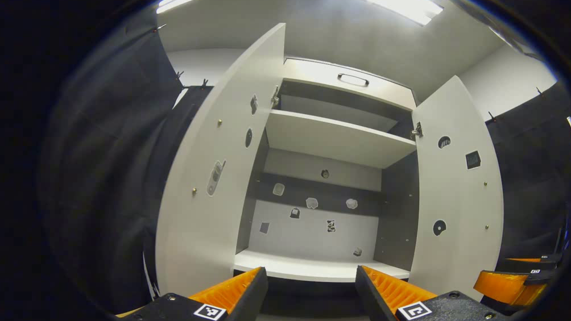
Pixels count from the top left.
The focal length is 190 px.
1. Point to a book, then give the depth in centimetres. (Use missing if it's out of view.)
missing
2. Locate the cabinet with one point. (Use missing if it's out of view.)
(x=319, y=212)
